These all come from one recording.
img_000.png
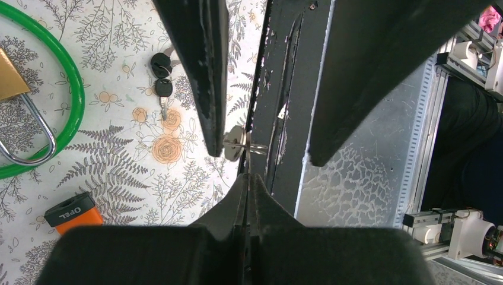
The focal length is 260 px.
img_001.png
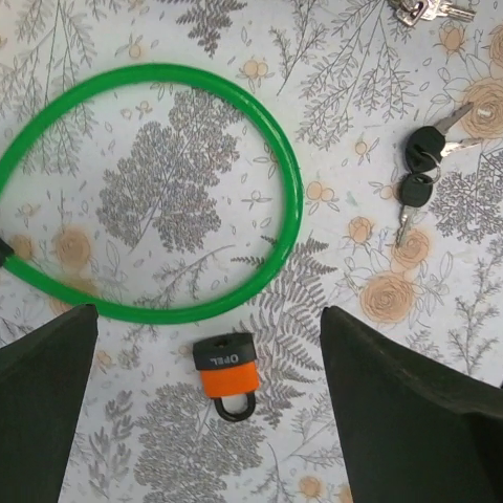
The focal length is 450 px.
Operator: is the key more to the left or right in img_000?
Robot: left
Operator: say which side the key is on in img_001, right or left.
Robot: right
